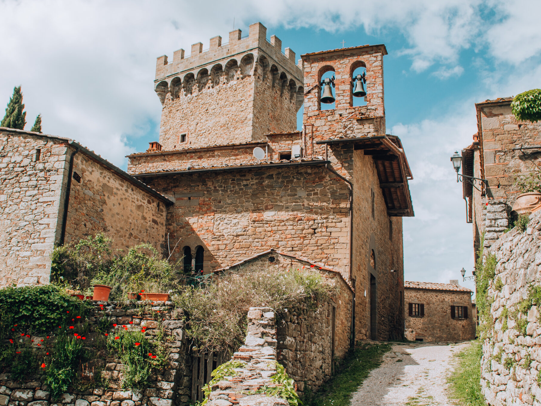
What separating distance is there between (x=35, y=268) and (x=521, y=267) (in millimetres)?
9290

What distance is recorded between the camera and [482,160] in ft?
36.5

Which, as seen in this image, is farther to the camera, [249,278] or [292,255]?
[292,255]

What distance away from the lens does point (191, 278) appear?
11.8 metres

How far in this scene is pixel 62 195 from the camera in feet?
36.2

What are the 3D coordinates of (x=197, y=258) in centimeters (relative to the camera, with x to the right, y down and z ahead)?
(-216, 165, 1463)

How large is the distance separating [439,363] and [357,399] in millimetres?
3144

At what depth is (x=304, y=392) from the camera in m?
8.59

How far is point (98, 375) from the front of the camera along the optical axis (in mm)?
7758

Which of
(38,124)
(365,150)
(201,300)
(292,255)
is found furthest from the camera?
(38,124)

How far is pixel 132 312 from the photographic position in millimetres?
8138

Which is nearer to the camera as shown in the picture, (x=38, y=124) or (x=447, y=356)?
(x=447, y=356)

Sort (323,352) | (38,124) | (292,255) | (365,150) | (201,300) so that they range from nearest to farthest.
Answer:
(201,300) → (323,352) → (292,255) → (365,150) → (38,124)

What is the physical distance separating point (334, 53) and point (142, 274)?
31.1 feet

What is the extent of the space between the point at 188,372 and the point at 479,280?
568cm

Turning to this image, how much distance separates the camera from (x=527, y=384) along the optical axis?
595 cm

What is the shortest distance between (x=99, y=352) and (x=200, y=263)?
6.69 meters

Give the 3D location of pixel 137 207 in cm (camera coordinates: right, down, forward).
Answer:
(-372, 12, 1378)

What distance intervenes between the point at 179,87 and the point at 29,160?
54.9 feet

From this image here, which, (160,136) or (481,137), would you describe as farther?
(160,136)

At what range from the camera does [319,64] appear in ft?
52.5

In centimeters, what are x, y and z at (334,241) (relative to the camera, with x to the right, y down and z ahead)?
(172, 103, 1339)

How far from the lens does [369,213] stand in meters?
15.7
